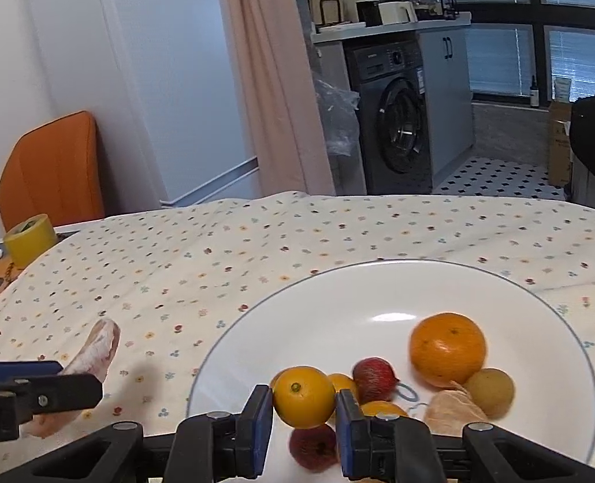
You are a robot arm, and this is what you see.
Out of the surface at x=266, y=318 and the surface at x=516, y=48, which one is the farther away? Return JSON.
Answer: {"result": "surface at x=516, y=48"}
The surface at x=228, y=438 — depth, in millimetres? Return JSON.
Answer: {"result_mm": 94}
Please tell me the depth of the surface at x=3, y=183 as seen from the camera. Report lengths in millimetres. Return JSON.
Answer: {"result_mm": 1131}
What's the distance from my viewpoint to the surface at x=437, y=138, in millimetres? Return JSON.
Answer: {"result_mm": 2131}
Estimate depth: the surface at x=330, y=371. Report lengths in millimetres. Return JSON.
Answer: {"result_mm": 246}
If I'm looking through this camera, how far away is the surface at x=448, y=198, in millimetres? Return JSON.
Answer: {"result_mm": 444}
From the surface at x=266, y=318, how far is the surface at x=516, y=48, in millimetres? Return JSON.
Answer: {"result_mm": 2636}
